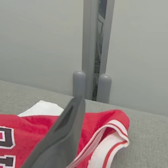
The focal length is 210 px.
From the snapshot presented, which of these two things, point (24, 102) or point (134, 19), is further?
point (134, 19)

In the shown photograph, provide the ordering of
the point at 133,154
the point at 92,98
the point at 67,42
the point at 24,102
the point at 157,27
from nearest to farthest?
the point at 133,154, the point at 24,102, the point at 157,27, the point at 67,42, the point at 92,98

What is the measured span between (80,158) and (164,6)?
0.391 meters

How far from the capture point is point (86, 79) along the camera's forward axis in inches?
25.33

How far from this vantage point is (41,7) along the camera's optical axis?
21.25 inches

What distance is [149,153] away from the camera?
264mm

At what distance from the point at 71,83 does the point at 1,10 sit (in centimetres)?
27.1

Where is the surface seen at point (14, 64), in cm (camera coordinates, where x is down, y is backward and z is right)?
(-6.2, -68.0, -20.7)

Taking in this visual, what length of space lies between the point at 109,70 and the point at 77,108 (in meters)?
0.523

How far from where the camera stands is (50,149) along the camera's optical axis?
0.079 m

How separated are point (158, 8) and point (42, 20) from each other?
0.295 m

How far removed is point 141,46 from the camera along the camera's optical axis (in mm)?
532

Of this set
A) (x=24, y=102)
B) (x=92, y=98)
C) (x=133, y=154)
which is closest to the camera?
(x=133, y=154)

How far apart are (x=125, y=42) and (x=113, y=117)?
0.338 m

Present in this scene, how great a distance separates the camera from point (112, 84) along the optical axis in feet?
2.096

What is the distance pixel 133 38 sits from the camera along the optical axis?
0.524 metres

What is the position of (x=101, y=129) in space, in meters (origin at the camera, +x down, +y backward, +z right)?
(0.048, -0.227, 0.019)

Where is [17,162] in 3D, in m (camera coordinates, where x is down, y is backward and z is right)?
(0.074, -0.220, -0.061)

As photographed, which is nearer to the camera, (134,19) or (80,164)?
(80,164)

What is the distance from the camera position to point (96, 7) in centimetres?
50.8

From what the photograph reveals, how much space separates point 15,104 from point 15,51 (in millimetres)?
355

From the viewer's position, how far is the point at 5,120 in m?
0.245

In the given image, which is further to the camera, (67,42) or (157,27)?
(67,42)
